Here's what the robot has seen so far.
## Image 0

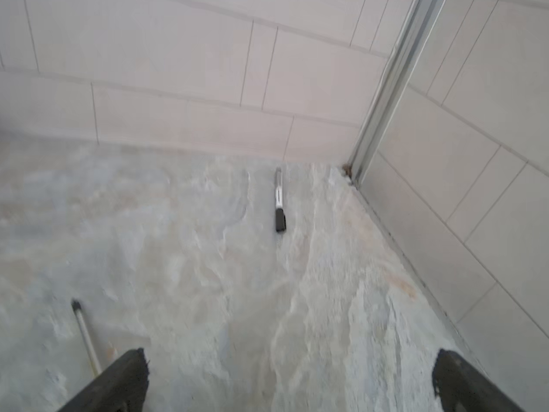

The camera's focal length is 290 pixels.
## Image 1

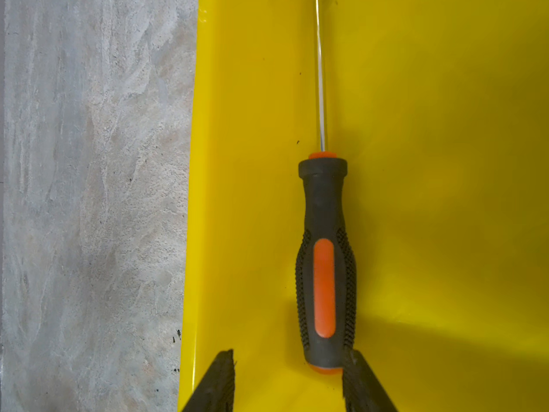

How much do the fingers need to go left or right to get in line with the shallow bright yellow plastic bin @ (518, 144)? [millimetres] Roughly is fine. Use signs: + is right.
97
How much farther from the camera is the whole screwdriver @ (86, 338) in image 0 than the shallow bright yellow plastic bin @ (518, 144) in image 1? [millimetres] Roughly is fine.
107
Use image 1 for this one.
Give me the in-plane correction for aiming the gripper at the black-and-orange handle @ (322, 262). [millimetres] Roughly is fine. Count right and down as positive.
[15, -2]
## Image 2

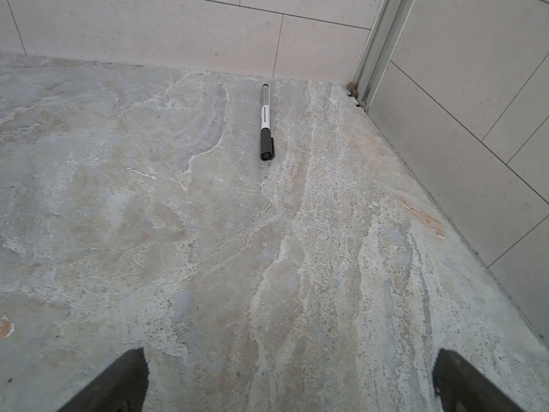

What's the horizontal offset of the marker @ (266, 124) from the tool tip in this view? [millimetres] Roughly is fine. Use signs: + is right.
-24
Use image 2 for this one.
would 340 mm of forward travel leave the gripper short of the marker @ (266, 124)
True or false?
false
